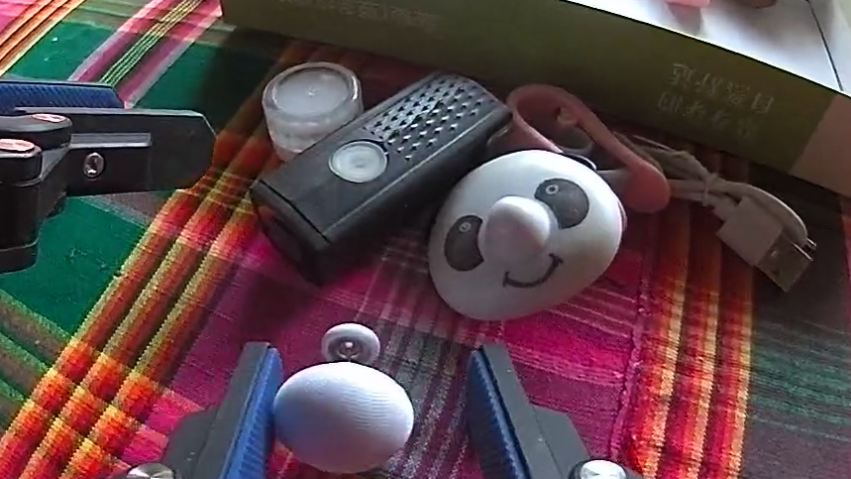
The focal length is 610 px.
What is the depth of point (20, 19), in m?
0.240
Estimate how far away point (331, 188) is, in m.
0.135
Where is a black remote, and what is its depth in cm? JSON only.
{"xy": [391, 162], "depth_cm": 14.0}
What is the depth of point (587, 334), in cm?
13.4
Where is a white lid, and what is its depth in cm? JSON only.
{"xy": [314, 98], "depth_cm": 16.2}
